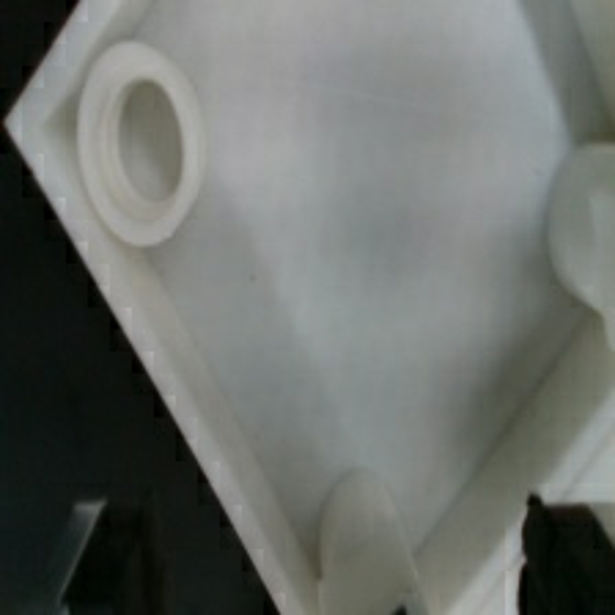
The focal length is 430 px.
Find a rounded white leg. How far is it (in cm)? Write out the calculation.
Position in the image: (372, 536)
Edges: (322, 543), (404, 543)
Apparent size = 404 - 322 = 82 px
Real size ≈ 3.1 cm
Distance from the camera = focal length × real size / apparent size = 430 × 3.1 / 82 = 16.3 cm
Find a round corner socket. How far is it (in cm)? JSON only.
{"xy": [138, 138], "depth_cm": 15.0}
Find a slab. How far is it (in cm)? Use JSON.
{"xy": [330, 275], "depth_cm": 16.4}
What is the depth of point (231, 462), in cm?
14.7
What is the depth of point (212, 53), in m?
0.149
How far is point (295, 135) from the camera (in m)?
0.156
